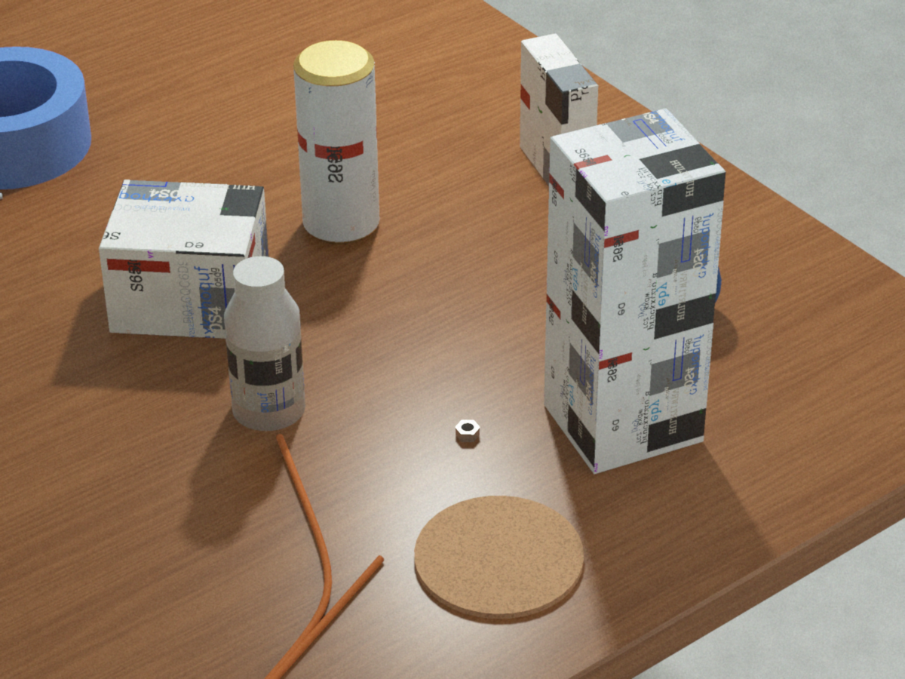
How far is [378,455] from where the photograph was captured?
53.70 inches

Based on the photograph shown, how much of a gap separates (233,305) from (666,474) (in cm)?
27.9

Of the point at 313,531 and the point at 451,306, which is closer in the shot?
the point at 313,531

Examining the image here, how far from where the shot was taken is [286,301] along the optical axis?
1342 millimetres

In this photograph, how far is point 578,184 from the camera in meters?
1.255

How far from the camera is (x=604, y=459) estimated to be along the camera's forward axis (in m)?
1.344

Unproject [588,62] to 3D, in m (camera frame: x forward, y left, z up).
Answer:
(2.990, -0.181, 0.369)

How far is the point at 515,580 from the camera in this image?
1273 millimetres

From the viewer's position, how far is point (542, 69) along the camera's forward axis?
5.063 feet

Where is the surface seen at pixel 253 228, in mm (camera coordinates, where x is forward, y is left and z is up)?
(1439, 127, 71)

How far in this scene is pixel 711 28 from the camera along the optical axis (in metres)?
3.056

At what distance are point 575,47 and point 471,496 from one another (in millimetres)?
1760

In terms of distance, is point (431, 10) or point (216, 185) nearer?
point (216, 185)

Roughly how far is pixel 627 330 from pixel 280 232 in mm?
345

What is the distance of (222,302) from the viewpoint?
1435 millimetres

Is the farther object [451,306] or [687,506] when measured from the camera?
[451,306]

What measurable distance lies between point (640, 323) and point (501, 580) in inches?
6.60

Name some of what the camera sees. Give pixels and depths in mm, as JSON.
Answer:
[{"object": "bottle", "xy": [264, 347], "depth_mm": 1341}]
